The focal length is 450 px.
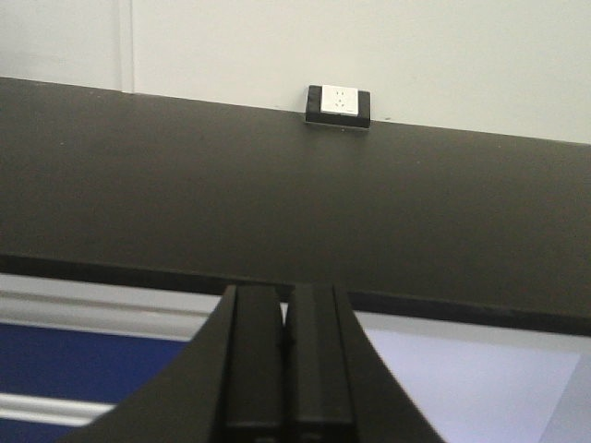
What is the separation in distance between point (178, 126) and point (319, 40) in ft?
1.295

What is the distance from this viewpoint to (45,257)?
0.444 metres

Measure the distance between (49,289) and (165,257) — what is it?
5.24 inches

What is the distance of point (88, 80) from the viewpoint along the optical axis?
1088mm

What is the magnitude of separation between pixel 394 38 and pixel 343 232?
655mm

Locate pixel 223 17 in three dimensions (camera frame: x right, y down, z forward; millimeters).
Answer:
(-135, -414, 1026)

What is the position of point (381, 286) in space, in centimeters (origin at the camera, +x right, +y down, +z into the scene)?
(9.8, 8.5, 45.8)

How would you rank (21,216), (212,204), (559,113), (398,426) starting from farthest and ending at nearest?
(559,113) > (212,204) > (21,216) > (398,426)

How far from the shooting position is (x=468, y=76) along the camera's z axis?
1.066m

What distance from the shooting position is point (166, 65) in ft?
3.525

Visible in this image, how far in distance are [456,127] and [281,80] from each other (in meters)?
0.442

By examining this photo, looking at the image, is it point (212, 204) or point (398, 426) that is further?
point (212, 204)

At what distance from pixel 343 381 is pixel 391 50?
1.063 metres

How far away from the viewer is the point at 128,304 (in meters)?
0.495

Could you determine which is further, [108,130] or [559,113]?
[559,113]

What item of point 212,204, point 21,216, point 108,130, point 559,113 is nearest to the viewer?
point 21,216

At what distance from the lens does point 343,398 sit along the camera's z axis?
7.8cm

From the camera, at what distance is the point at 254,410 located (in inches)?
3.09

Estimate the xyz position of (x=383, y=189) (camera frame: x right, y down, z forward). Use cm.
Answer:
(15.2, -1.9, 69.7)

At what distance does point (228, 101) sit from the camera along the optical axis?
110.7cm

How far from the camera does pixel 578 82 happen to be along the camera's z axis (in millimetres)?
1063

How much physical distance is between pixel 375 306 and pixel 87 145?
20.80 inches

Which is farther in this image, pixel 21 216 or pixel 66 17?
pixel 66 17
